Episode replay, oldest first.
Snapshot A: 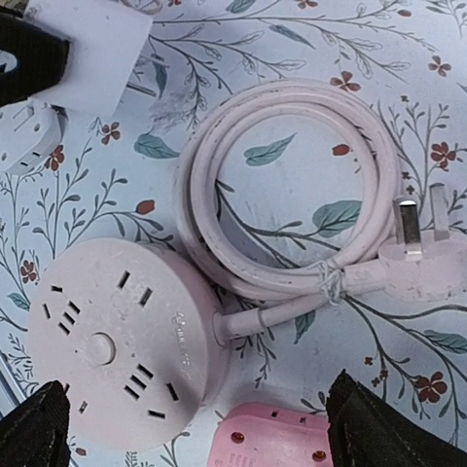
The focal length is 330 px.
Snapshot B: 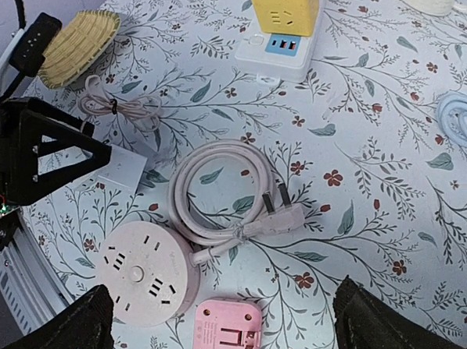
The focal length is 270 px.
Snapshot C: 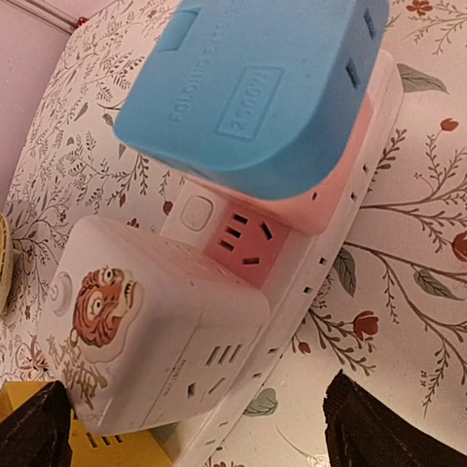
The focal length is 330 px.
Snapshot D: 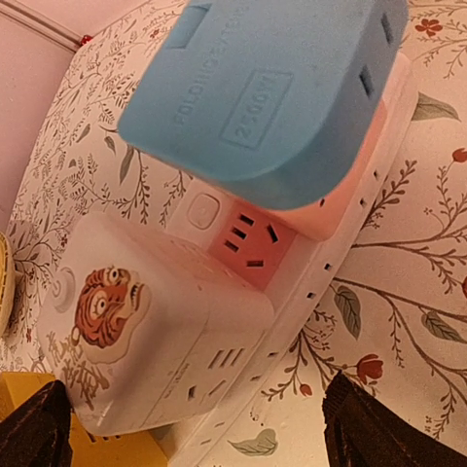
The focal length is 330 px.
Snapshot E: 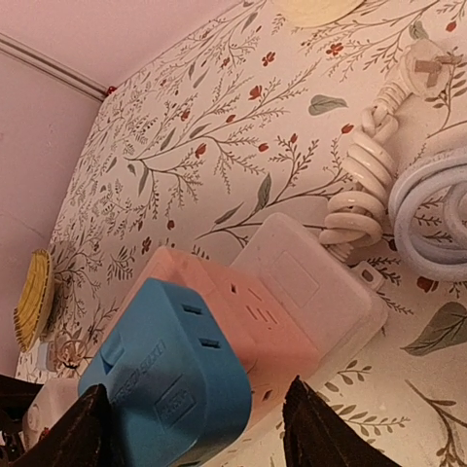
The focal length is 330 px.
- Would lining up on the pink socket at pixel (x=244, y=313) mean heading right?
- yes
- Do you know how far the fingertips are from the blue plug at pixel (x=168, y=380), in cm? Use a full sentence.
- The blue plug at pixel (x=168, y=380) sits 2.3 cm from the gripper's fingertips.
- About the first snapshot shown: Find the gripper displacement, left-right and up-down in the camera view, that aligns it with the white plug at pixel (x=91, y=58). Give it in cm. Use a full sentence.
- The in-plane displacement between the gripper axis and the white plug at pixel (x=91, y=58) amounts to 3.5 cm to the left and 9.8 cm up.
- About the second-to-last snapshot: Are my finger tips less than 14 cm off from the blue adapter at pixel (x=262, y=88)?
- yes
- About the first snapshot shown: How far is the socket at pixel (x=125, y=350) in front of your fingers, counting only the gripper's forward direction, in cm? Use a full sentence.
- The fingertips would draw even with the socket at pixel (x=125, y=350) after a forward move of 3.5 cm.
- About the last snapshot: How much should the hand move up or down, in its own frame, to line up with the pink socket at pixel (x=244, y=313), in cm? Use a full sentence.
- According to the wrist camera, the pink socket at pixel (x=244, y=313) sits relative to the claw's center line at 1.2 cm up.
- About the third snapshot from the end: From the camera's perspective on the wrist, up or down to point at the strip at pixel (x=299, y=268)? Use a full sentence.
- As shown by the wrist cam, the gripper reaches the strip at pixel (x=299, y=268) in aim by moving up.
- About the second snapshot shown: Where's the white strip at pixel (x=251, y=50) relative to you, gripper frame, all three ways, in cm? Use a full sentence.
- The fingertips will meet the white strip at pixel (x=251, y=50) after a gripper-frame move of 3.4 cm to the right, 8.7 cm up and 23.4 cm forward.
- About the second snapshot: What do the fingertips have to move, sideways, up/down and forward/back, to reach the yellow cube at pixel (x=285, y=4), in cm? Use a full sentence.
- Your fingertips get to the yellow cube at pixel (x=285, y=4) if you move the hand 6.3 cm to the right, 13.6 cm up and 20.4 cm forward.
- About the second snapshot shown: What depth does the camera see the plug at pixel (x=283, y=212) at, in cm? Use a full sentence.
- Relative to the camera, the plug at pixel (x=283, y=212) sits at a depth of 20.1 cm.
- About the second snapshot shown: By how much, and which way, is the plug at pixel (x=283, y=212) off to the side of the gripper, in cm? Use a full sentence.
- In the left-right direction, the plug at pixel (x=283, y=212) is displaced from the claw by 4.8 cm to the right.
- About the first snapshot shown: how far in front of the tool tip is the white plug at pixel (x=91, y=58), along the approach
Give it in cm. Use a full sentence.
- Along where the gripper points, the separation between its tips and the white plug at pixel (x=91, y=58) is 4.7 cm.
